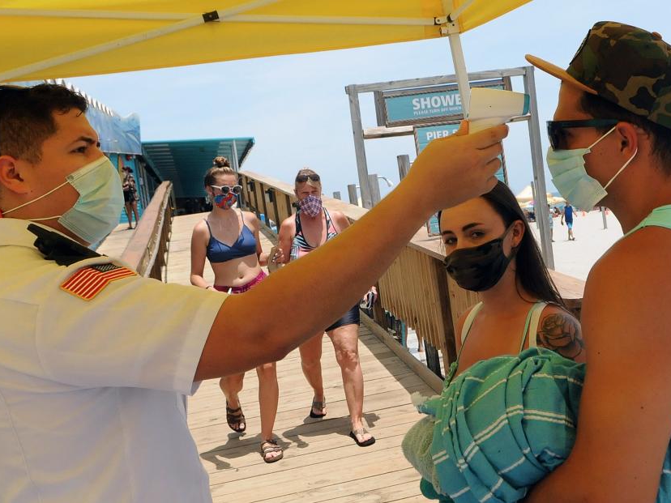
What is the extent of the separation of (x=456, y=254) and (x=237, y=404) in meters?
3.46

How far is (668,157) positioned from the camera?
1.33 m

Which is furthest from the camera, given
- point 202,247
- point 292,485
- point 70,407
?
point 202,247

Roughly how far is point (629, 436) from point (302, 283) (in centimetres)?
58

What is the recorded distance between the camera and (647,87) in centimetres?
128

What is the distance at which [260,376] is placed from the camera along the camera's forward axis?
16.6 feet

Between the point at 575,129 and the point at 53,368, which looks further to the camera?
the point at 575,129

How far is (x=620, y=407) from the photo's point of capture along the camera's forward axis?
1128mm

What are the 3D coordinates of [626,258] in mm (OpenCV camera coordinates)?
(487, 12, 1174)

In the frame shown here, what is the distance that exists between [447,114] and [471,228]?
506 centimetres

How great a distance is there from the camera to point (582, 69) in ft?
4.45

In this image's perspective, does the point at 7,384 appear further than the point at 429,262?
No

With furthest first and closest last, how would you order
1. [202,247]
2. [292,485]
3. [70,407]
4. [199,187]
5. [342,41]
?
[199,187]
[202,247]
[292,485]
[342,41]
[70,407]

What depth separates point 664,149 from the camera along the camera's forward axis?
4.33ft

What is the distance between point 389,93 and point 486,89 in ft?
20.7

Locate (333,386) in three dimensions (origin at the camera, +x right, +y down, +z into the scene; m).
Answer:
(-0.02, 1.21, 6.40)

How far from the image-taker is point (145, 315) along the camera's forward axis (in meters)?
1.10

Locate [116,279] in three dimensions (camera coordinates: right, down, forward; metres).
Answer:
(-0.34, 0.04, 1.15)

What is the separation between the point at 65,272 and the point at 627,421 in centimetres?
94

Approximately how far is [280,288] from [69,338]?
35 centimetres

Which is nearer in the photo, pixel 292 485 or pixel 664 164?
pixel 664 164

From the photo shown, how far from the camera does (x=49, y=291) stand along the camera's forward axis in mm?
1173

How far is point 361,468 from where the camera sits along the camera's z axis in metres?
4.61
